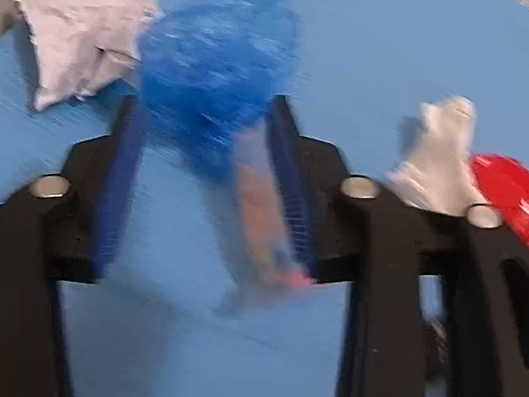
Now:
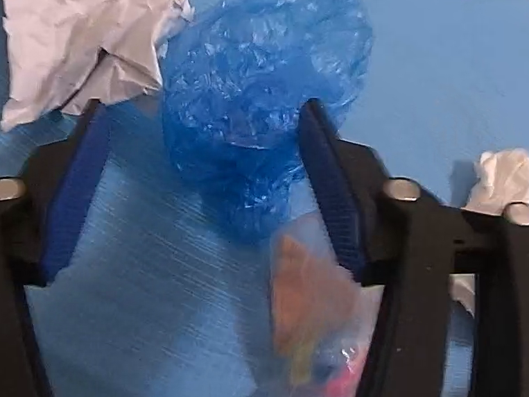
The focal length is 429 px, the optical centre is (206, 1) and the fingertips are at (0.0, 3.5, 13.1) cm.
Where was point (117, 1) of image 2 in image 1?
[108, 17]
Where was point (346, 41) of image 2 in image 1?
[281, 27]
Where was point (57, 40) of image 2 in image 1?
[69, 49]
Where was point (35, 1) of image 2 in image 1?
[50, 25]
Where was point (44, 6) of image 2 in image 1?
[57, 27]
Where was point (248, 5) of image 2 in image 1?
[197, 8]
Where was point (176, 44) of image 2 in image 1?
[146, 34]
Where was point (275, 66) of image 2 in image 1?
[223, 48]
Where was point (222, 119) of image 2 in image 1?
[181, 79]
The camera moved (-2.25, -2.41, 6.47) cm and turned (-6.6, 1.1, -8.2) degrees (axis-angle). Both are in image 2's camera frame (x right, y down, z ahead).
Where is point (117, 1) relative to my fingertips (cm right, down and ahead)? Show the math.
In image 1: (108, 17)
Lens distortion: small
With the camera's turn undone = (108, 17) rotated by (6.6, -1.1, 8.2) degrees = (101, -47)
Disparity in y = -47 - 1 = -48 px
Pixels from centre = -47 - 1 = -48 px
Depth = (focal length · move down - pixels from centre · move ahead) / disparity = (429 · (-2.41) - (-48) · 6.47) / (-48) = (-1033.89 - (-310.56)) / (-48) = -723.33 / (-48) = 15.1 cm
Right of the camera = (x - centre x) · depth / focal length = (117 - 206) · 15.1 / 429 = -3.1 cm
Down from the camera = (y - centre y) · depth / focal length = (1 - 1) · 15.1 / 429 = 0.0 cm
Offset = (right, down, depth) - fingertips = (-3.1, 0.0, 15.1) - (0.0, 3.5, 13.1) = (-3.1, -3.5, 2.0) cm
Between the fingers? no
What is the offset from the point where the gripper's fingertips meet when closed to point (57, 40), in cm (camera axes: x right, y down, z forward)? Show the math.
In image 1: (69, 49)
Lens distortion: small
With the camera's turn undone = (69, 49) rotated by (6.6, -1.1, 8.2) degrees = (58, -21)
Disparity in y = -21 - 40 = -61 px
Pixels from centre = -21 - 1 = -22 px
Depth = (focal length · move down - pixels from centre · move ahead) / disparity = (429 · (-2.41) - (-22) · 6.47) / (-61) = (-1033.89 - (-142.34)) / (-61) = -891.55 / (-61) = 14.6 cm
Right of the camera ≈ -5.3 cm
Down from the camera ≈ 1.4 cm
Offset = (right, down, depth) - fingertips = (-5.3, 1.4, 14.6) - (0.0, 3.5, 13.1) = (-5.3, -2.1, 1.5) cm
Between the fingers? no
